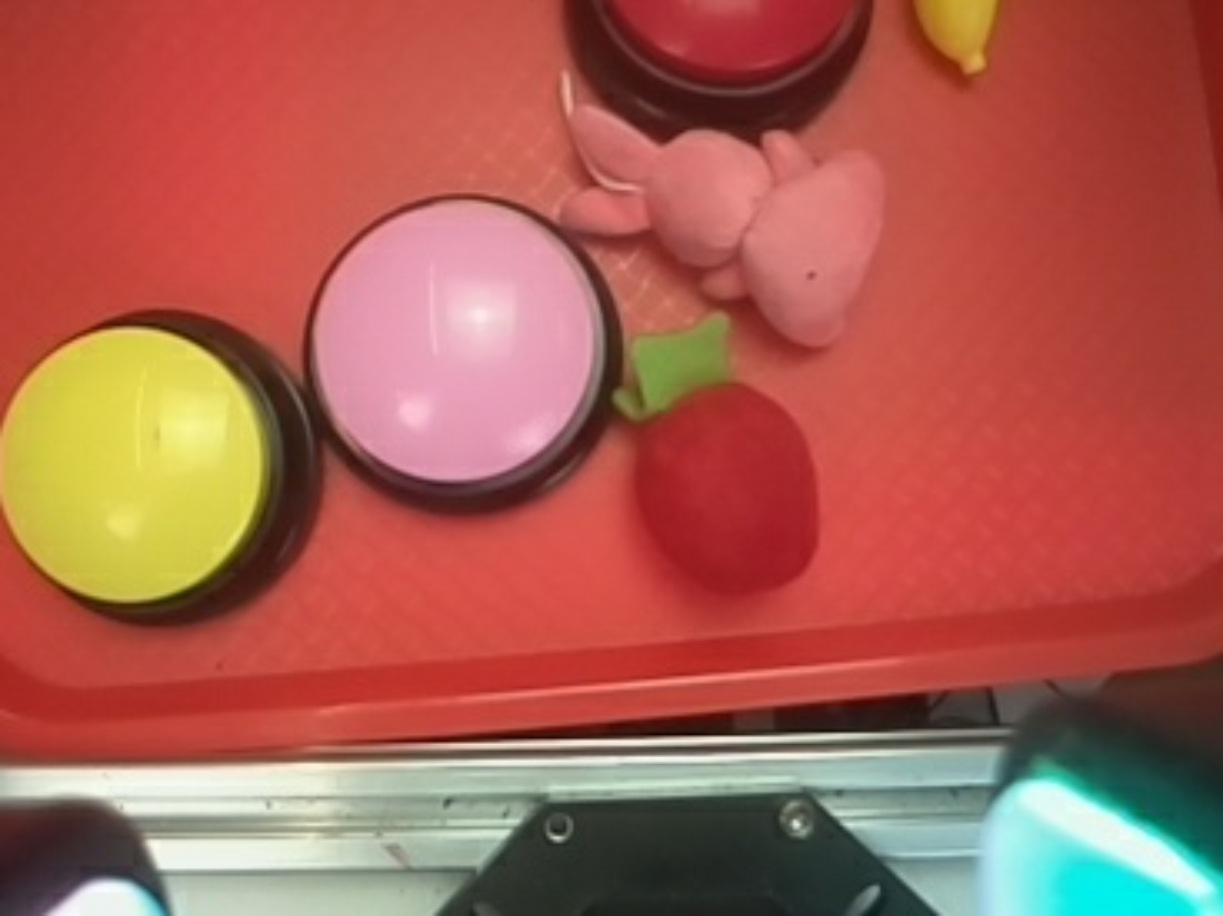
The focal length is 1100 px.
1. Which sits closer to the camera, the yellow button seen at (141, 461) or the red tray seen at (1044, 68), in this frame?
It's the yellow button.
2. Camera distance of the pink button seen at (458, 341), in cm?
Close to 27.9 cm.
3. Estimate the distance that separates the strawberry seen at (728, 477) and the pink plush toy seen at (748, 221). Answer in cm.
Straight line: 6.7 cm.
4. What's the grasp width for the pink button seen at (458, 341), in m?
0.080 m or so.
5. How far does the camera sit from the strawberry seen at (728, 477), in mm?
The depth is 278 mm.
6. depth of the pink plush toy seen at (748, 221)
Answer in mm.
Looks like 285 mm.
